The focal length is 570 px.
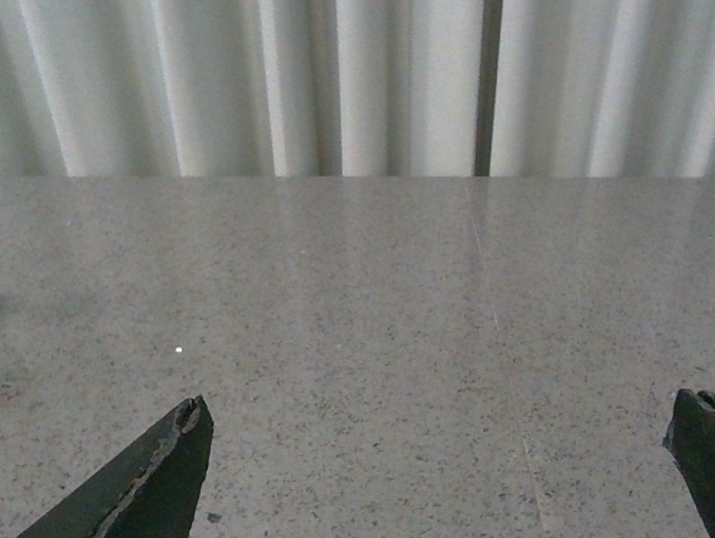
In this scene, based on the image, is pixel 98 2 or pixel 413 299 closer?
pixel 413 299

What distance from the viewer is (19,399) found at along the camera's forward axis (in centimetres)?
35.1

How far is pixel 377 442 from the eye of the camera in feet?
1.019

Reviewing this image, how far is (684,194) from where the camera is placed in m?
0.625

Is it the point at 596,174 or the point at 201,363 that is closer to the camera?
the point at 201,363

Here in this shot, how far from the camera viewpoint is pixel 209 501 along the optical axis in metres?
0.280

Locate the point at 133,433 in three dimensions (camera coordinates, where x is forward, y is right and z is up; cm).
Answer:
(32.2, -12.6, -9.3)

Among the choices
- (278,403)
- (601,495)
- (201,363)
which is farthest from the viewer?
(201,363)

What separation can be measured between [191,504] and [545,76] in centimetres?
64.9

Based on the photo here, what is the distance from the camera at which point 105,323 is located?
0.422m

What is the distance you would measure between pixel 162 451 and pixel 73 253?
50.2 cm

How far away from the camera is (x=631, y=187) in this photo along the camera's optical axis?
64.6 centimetres

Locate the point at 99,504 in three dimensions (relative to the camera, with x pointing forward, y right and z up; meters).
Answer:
(0.071, -0.032, -0.029)

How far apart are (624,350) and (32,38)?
2.215 feet

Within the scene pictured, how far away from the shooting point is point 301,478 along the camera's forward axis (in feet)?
0.956

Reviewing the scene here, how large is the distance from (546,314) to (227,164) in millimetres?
469

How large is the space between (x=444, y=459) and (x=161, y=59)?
1.836 feet

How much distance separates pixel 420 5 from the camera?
0.622 meters

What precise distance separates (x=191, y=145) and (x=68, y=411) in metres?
0.431

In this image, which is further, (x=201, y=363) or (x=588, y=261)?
(x=588, y=261)

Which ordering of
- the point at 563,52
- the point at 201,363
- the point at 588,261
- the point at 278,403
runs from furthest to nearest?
the point at 563,52 → the point at 588,261 → the point at 201,363 → the point at 278,403

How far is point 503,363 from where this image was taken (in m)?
0.369

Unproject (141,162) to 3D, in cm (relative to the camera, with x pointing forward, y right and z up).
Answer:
(75.1, -28.0, 13.7)
